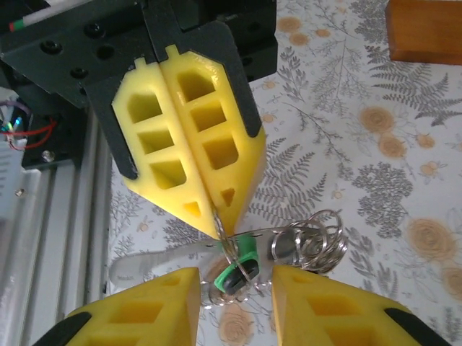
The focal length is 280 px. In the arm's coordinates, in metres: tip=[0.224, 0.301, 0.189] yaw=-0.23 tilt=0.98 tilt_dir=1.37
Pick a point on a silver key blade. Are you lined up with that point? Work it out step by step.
Silver key blade: at (148, 265)
Spot straight below the gripper: (244, 317)
Offset right in the image: about -0.091 m
Offset up in the image: about 0.046 m
Image right, in the arm's axes = (cos(yaw), sin(yaw)) = (cos(-0.23), sin(-0.23)) = (0.974, -0.228)
Image up, in the arm's axes = (-sin(yaw), cos(yaw)) = (0.228, 0.974)
Move = offset right * image right + offset up * image up = -0.091 * (0.974, -0.228) + 0.046 * (0.228, 0.974) = (-0.078, 0.066) m
Goal = tip + move = (0.224, 0.301) + (-0.078, 0.066) = (0.146, 0.367) m
Length of the move = sqrt((-0.078)^2 + 0.066^2) = 0.102 m
Lined up (within 0.02 m)? 0.102 >= 0.02, so no
